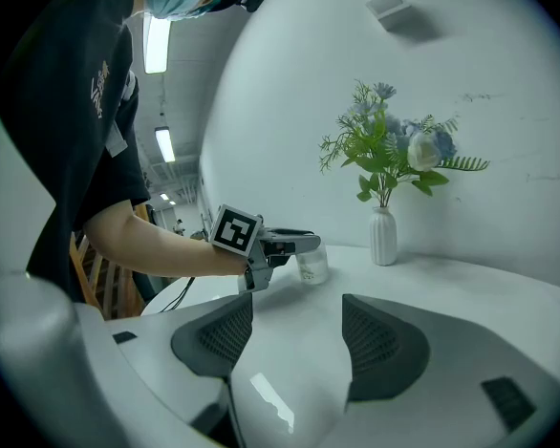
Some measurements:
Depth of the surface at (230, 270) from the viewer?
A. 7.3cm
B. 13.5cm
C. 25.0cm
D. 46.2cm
C. 25.0cm
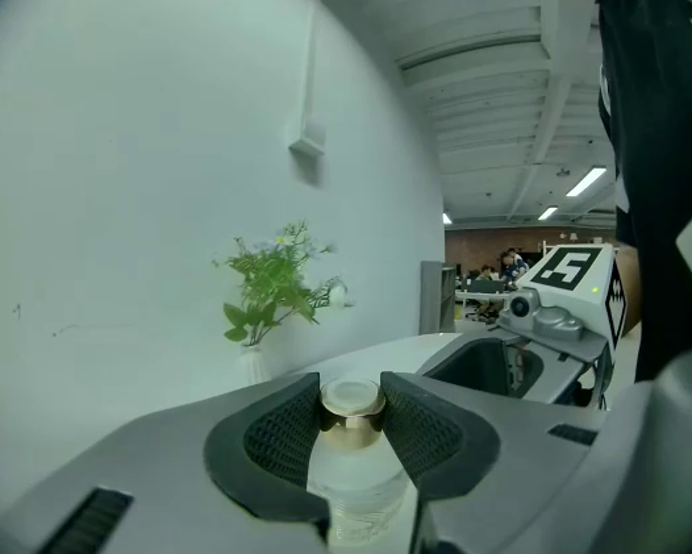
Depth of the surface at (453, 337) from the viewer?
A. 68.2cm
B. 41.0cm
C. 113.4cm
A. 68.2cm
